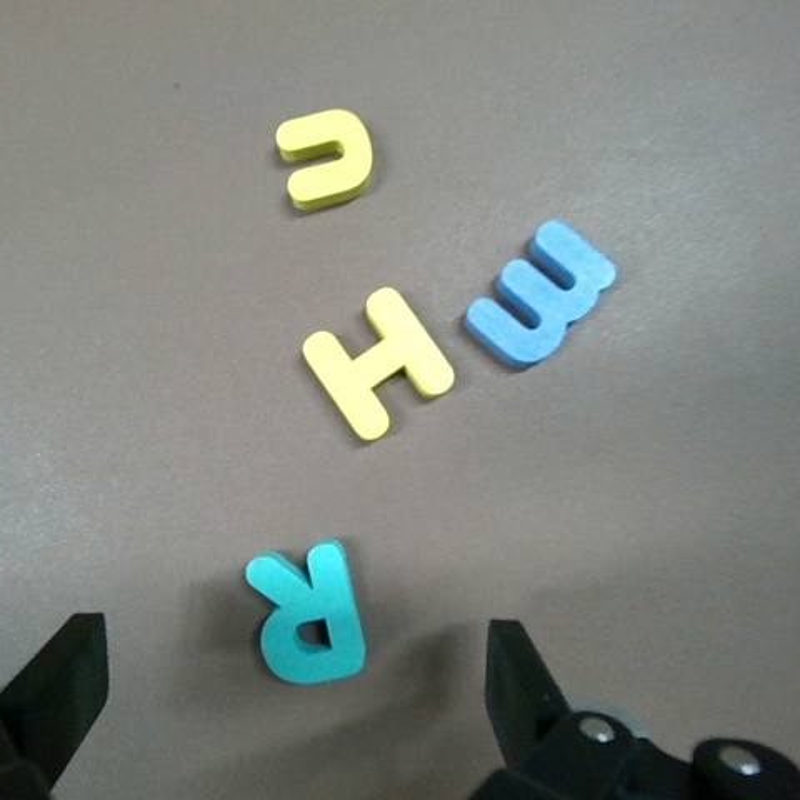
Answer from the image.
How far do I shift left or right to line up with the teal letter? 0.3 inches to the right.
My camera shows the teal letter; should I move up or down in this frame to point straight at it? Up.
